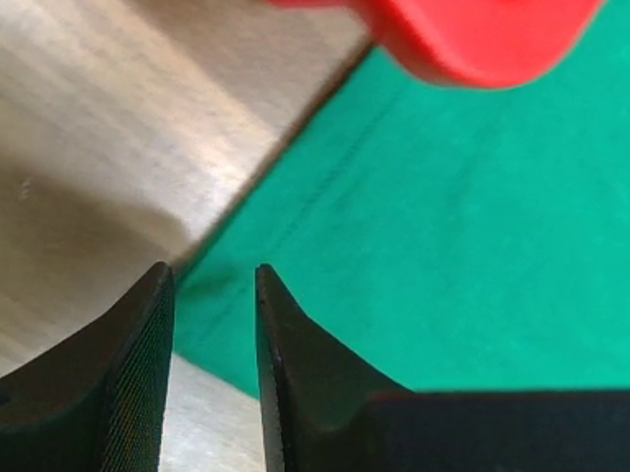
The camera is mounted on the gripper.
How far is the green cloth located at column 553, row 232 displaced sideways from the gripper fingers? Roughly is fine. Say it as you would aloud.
one hundred fifteen millimetres to the right
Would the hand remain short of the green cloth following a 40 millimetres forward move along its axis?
yes
